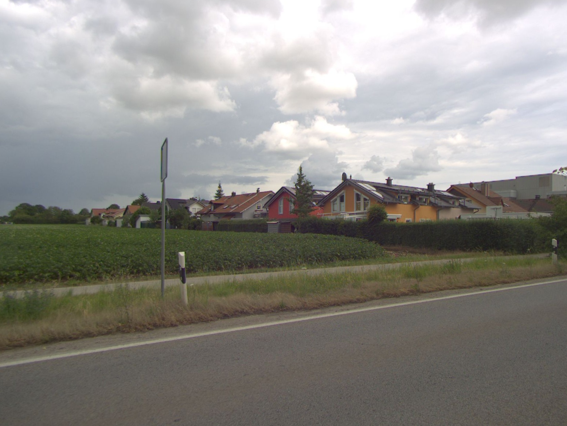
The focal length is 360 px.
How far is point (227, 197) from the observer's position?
7055cm

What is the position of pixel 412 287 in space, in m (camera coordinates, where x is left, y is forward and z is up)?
(-2.83, 7.85, -1.57)

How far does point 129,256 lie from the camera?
12572 mm

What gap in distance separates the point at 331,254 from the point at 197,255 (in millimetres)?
5955

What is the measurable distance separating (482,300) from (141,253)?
11.1 m

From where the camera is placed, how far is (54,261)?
1128cm

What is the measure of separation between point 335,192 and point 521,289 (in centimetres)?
3336

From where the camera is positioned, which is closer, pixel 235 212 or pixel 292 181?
pixel 292 181

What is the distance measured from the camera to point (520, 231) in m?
22.8

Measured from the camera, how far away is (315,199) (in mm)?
47529

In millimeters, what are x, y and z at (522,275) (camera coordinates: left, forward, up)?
(-6677, 9993, -1684)

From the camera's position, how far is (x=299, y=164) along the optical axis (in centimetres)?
3954

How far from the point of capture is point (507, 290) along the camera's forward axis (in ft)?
26.3

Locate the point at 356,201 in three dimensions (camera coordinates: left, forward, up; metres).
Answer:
(-7.94, 39.10, 1.19)

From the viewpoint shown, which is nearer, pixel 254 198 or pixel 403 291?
pixel 403 291

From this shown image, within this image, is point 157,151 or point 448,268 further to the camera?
point 448,268

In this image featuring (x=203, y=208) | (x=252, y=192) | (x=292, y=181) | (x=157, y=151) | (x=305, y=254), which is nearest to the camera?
(x=157, y=151)

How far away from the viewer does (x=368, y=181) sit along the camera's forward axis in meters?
40.5

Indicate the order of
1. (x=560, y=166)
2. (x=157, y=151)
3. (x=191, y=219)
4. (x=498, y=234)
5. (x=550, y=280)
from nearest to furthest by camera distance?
1. (x=157, y=151)
2. (x=550, y=280)
3. (x=560, y=166)
4. (x=498, y=234)
5. (x=191, y=219)

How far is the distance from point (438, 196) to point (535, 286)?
3944cm

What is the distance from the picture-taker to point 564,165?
20.0 meters

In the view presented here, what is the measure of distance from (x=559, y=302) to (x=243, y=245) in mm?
12173

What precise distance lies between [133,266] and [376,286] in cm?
861
